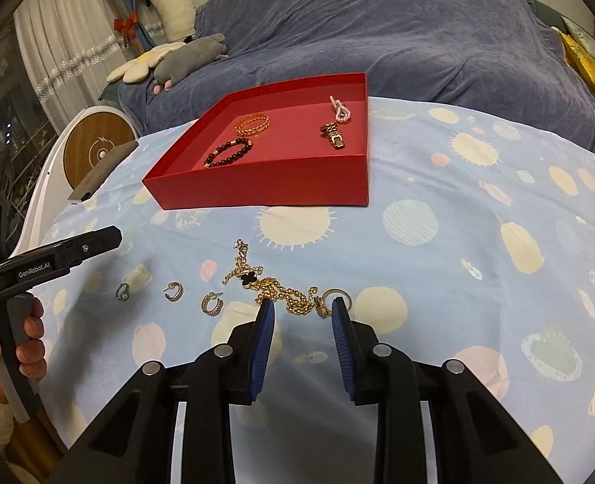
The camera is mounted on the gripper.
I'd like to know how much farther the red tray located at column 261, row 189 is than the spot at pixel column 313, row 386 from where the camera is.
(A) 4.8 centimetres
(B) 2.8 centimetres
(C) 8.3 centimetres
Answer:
C
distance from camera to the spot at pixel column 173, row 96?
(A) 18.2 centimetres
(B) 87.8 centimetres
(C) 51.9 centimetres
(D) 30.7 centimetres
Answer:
B
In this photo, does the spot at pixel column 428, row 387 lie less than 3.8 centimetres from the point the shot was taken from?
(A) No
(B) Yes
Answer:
A
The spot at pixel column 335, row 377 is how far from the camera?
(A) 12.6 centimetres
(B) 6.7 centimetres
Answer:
A
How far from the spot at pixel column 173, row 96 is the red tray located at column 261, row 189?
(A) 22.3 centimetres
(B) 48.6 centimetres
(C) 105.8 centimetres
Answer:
C
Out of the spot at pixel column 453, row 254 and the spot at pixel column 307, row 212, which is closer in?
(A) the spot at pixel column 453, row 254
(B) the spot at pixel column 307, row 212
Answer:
A
